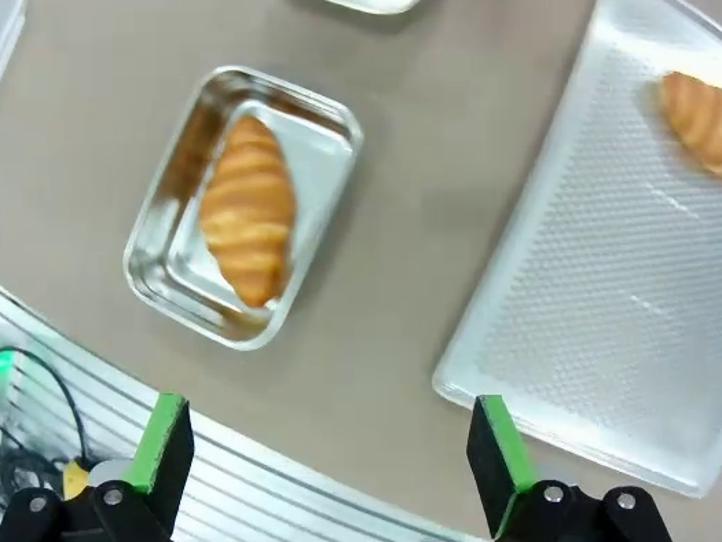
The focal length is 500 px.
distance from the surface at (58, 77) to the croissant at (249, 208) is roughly 0.260 meters
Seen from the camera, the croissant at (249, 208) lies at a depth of 0.345 meters.
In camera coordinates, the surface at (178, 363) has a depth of 0.404 meters.
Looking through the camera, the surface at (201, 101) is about 0.335 meters away.
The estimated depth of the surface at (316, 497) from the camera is 0.549 meters.
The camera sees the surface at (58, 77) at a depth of 0.394 meters.
